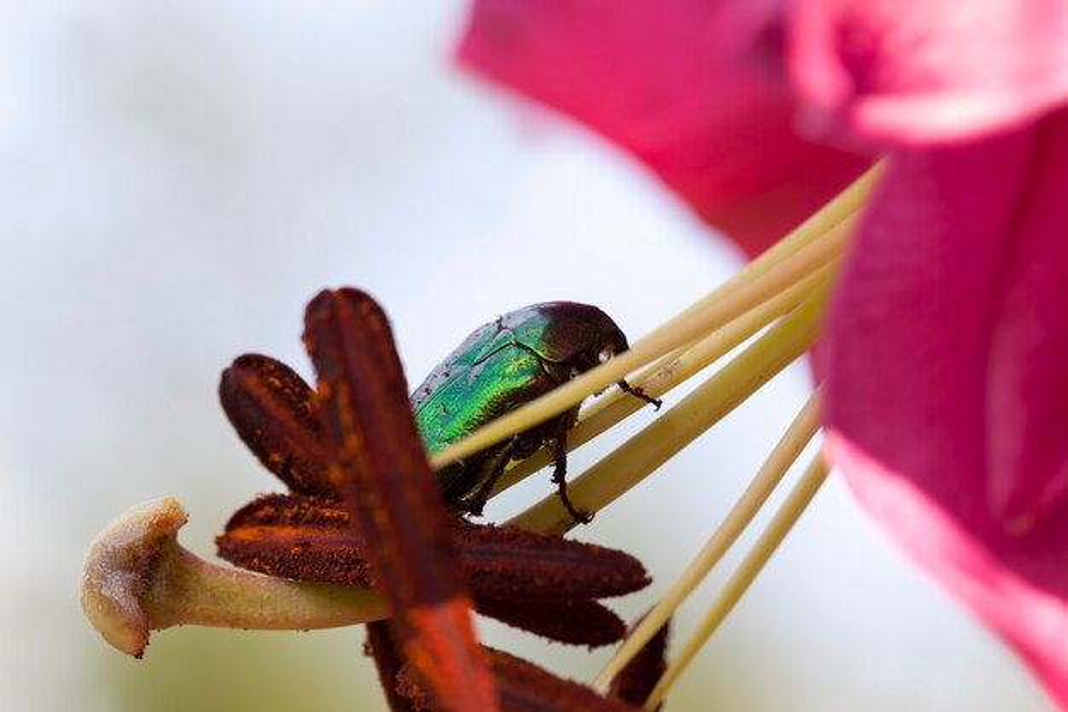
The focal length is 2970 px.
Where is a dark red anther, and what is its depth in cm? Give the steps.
Position in the image: (277, 420)
Opposite edges: (239, 357), (323, 494)
Span in pixels = sqrt((323 - 239)**2 + (494 - 357)**2) = 161 px
Real span ~ 1.0 cm
Distance = focal length * real span / span in pixels = 2970 * 1.0 / 161 = 18.4 cm
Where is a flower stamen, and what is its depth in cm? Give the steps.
Position in the image: (693, 320)
Opposite edges: (434, 466), (874, 180)
Span in pixels = sqrt((874 - 434)**2 + (466 - 180)**2) = 525 px
Real span ~ 3.1 cm
Distance = focal length * real span / span in pixels = 2970 * 3.1 / 525 = 17.5 cm
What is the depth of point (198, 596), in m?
0.18
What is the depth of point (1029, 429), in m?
0.15
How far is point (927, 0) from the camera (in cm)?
14.2
